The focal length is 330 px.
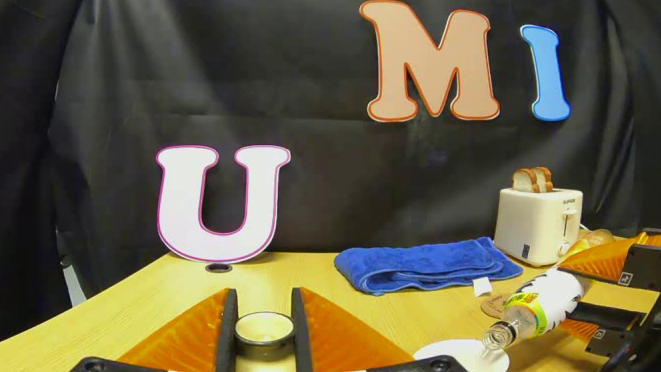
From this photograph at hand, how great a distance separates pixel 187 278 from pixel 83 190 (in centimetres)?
30.8

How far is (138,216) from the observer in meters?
0.600

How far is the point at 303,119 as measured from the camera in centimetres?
66.0

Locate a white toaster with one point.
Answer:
(537, 223)

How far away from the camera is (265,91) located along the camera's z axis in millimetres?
650

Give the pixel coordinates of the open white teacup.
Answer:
[460,359]

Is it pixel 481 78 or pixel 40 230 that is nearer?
pixel 40 230

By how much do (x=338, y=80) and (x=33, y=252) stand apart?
773 mm

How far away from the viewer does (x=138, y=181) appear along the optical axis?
597 millimetres

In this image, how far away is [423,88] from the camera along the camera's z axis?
25.32 inches

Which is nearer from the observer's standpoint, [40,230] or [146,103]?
[40,230]

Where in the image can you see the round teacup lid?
(264, 334)

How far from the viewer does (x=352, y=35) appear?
0.630m

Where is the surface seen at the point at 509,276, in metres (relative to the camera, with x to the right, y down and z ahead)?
(0.327, 0.191, 0.492)

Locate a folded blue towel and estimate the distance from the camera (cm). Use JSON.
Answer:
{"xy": [427, 264], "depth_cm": 54.9}

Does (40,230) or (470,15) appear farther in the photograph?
(470,15)

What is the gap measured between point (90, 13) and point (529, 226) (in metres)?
1.076

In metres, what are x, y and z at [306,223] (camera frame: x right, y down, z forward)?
(-0.050, 0.094, 0.696)

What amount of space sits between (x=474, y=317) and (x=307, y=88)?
1.889 ft

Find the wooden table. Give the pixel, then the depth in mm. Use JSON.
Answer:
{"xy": [107, 327], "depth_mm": 277}

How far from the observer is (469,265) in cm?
53.6

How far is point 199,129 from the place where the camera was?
643 millimetres

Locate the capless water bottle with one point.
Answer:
[545, 302]
